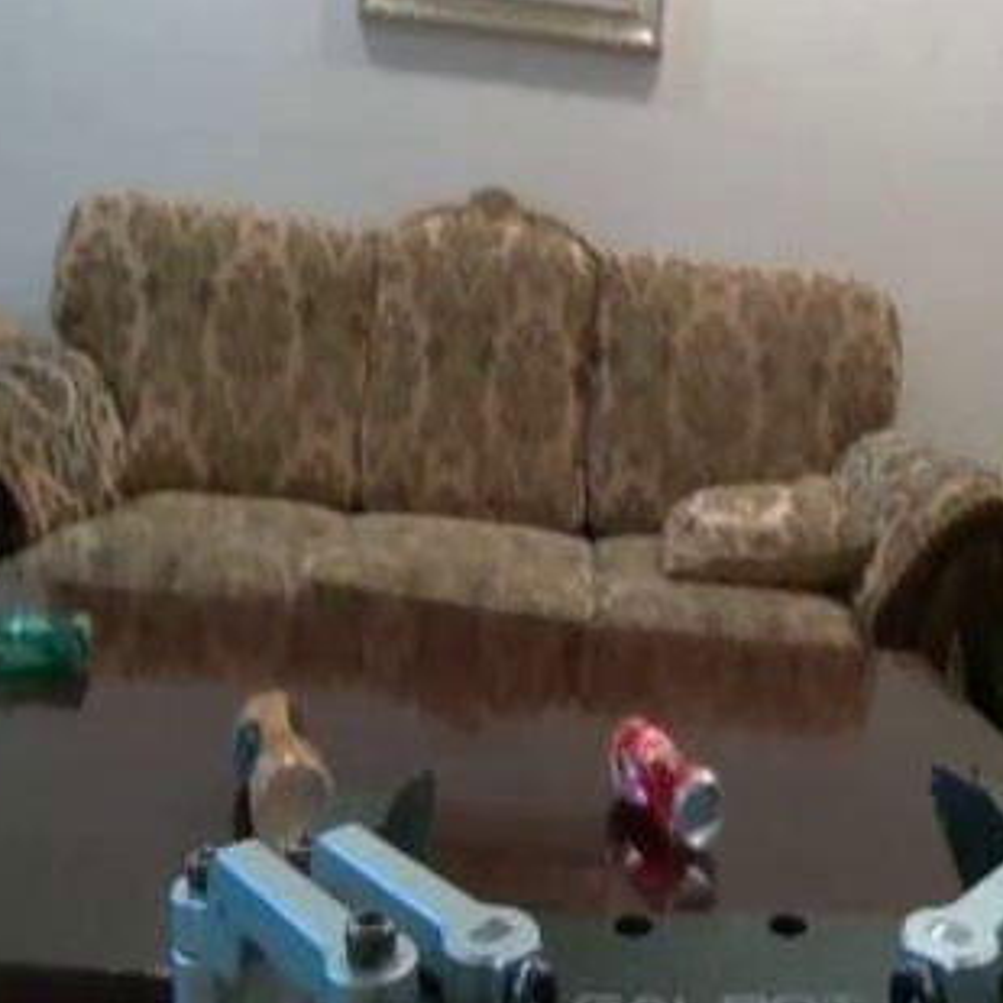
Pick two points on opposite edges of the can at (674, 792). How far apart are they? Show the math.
Real size ≈ 13.4 cm
Endpoints: (612, 739), (717, 829)
Size in the image = √((717 - 612)² + (829 - 739)²) = 138 px
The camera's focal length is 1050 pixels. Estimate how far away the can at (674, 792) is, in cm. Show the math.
Depth = focal length × real size / size in the image = 1050 × 13.4 / 138 = 102.0 cm
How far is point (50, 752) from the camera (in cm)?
102.6
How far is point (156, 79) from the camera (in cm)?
276.4
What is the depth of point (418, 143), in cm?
282.4
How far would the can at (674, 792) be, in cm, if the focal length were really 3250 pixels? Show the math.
Depth = focal length × real size / size in the image = 3250 × 13.4 / 138 = 315.6 cm
